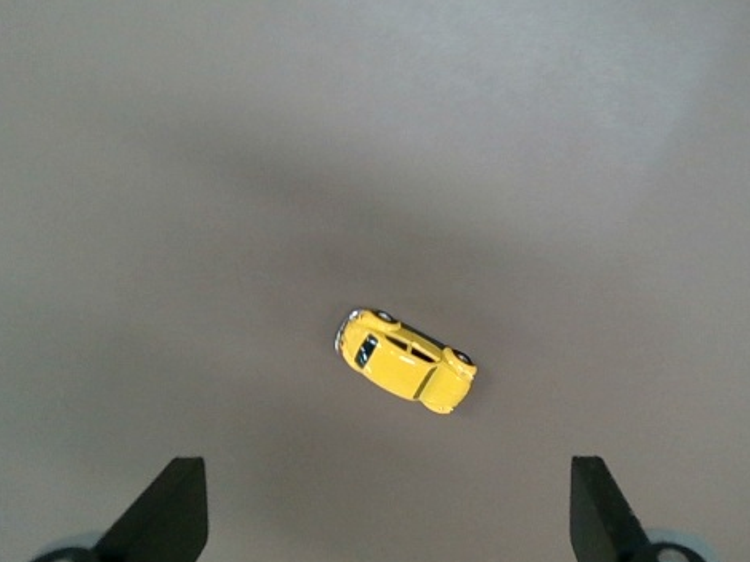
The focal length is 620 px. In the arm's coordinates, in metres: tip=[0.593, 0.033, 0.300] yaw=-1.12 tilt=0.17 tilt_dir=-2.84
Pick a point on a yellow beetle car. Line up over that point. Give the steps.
Yellow beetle car: pixel (398, 356)
Going straight down, the gripper lands at: (425, 214)
Gap right in the image ~ -0.020 m
Gap up in the image ~ -0.097 m
Image right, in the arm's axes = (cos(yaw), sin(yaw)) = (cos(-1.12), sin(-1.12)) = (0.436, -0.900)
Image up, in the arm's axes = (-sin(yaw), cos(yaw)) = (0.900, 0.436)
Move = gap right * image right + gap up * image up = -0.020 * (0.436, -0.900) + (-0.097) * (0.900, 0.436) = (-0.096, -0.024) m
Target = tip + move = (0.593, 0.033) + (-0.096, -0.024) = (0.497, 0.009) m
Length of the move = sqrt((-0.096)**2 + (-0.024)**2) = 0.099 m
Lined up already (within 0.02 m)? 0.099 >= 0.02, so no
